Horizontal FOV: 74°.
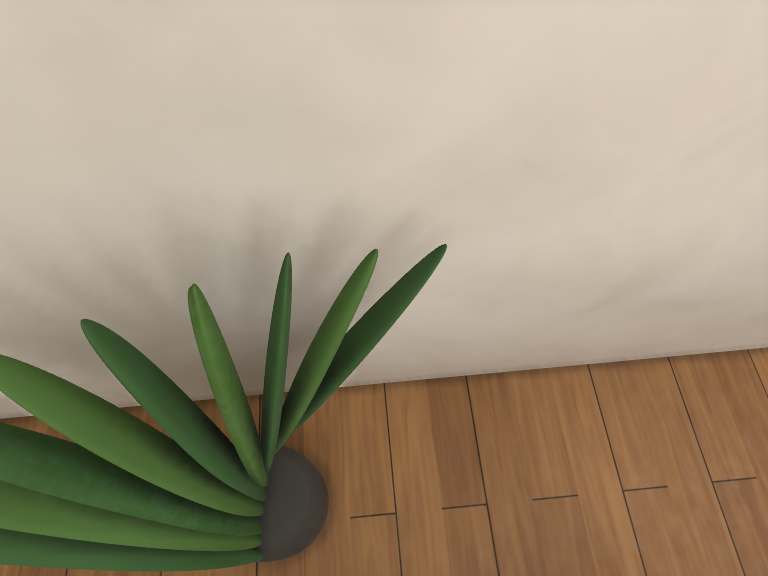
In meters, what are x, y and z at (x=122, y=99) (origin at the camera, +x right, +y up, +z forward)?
(-0.299, 0.216, 0.583)

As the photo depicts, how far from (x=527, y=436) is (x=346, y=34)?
1.427m

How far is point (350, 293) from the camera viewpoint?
0.752 meters

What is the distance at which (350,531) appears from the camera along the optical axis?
1531mm

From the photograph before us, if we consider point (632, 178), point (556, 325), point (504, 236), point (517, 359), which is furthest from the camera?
point (517, 359)

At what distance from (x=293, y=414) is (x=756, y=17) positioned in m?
0.959

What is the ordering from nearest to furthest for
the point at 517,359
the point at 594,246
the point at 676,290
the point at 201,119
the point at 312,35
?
the point at 312,35 < the point at 201,119 < the point at 594,246 < the point at 676,290 < the point at 517,359

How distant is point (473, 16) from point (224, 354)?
1.772 ft

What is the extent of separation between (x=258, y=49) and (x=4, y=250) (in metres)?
0.597

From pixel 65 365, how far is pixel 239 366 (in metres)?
0.433

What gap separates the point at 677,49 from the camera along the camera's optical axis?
590 mm

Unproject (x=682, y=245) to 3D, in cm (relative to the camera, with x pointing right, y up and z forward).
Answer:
(60.1, 8.6, 102.7)

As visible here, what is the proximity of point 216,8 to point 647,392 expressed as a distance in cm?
170.8

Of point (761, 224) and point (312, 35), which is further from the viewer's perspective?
point (761, 224)

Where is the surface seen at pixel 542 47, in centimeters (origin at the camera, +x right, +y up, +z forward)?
(17.8, 26.9, 57.1)

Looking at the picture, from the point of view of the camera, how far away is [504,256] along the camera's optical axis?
100.2cm

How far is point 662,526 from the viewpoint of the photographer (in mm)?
1521

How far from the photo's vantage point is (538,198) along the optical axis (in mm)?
834

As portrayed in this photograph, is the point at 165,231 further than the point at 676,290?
No

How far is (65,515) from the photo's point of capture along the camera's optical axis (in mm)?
852

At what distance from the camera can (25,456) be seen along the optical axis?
72.5 cm

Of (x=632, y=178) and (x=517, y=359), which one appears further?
(x=517, y=359)

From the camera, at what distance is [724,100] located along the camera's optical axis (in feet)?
2.201
